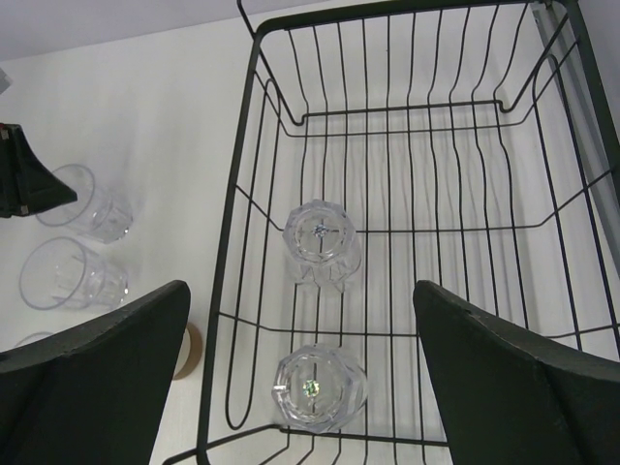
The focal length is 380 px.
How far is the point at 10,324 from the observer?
1.652 ft

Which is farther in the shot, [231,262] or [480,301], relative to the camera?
[231,262]

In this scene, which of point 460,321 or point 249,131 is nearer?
point 460,321

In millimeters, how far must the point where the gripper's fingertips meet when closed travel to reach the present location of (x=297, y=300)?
300

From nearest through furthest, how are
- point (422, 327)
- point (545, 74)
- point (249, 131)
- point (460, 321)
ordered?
point (460, 321) < point (422, 327) < point (545, 74) < point (249, 131)

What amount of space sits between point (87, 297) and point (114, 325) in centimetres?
39.9

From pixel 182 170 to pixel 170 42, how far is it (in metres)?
0.262

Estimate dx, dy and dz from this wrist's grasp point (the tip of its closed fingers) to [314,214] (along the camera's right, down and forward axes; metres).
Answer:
(0.008, -0.040, 0.208)

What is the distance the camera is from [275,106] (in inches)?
21.73

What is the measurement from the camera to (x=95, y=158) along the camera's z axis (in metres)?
0.578

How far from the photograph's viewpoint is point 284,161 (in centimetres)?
51.3

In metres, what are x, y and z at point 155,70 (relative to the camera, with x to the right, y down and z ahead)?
(-0.255, -0.273, 0.622)

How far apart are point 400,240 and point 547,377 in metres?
0.385

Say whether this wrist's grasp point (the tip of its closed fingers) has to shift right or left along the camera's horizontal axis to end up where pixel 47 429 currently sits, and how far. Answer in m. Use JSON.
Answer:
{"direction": "left", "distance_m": 0.046}

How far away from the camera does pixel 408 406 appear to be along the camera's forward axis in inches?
15.05

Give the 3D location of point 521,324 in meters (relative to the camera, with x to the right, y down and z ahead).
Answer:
(0.218, 0.091, 0.388)

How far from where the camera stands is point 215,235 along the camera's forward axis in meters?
0.493

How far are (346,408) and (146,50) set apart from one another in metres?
0.646

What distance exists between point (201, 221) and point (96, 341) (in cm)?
42.9

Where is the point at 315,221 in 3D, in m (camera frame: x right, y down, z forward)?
(0.005, -0.013, 0.354)

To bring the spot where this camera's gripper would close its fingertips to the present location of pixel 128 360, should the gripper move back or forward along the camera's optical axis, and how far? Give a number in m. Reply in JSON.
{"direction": "back", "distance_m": 0.047}

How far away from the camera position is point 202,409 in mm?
277

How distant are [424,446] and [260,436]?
6.65 inches

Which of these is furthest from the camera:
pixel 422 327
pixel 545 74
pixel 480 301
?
pixel 545 74

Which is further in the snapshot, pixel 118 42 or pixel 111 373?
pixel 118 42

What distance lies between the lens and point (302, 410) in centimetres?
29.9

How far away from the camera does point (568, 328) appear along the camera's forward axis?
0.378 metres
